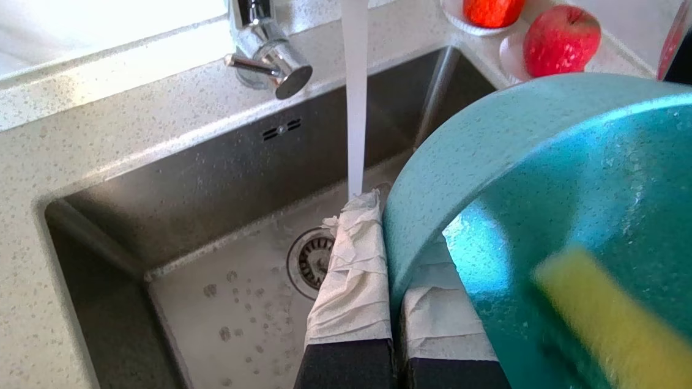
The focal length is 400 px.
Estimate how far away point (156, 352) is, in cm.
46.4
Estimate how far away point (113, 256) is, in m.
0.474
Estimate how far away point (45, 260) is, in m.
0.341
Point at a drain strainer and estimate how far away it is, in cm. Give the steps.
Position in the image: (312, 246)
Edges: (300, 293), (315, 228)
Span in pixels = sqrt((315 - 300)^2 + (293 - 228)^2) = 67 px
Actual span: about 10.3 cm
Depth = focal length * actual span / span in pixels = 400 * 10.3 / 67 = 61.5 cm
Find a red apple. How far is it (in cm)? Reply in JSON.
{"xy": [565, 34], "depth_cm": 42.3}
